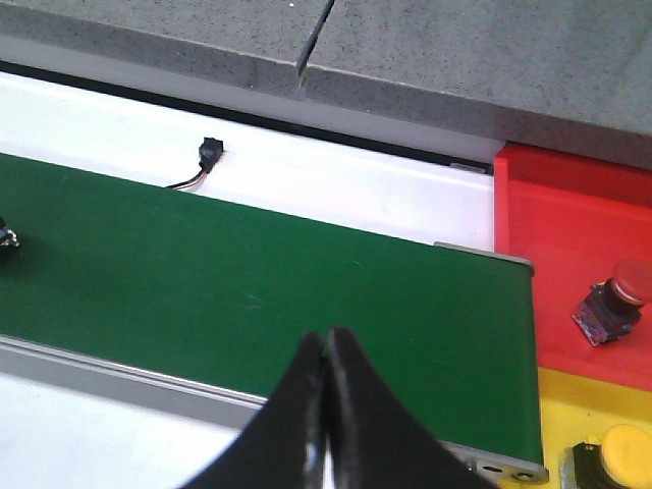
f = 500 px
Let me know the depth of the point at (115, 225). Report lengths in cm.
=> approximately 38.0 cm
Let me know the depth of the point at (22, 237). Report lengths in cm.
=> approximately 36.7 cm
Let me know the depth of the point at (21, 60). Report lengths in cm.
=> approximately 58.2 cm
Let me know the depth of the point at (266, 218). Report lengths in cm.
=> approximately 39.6 cm
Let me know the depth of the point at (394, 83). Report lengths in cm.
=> approximately 48.3 cm
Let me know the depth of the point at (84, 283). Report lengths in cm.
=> approximately 34.8 cm
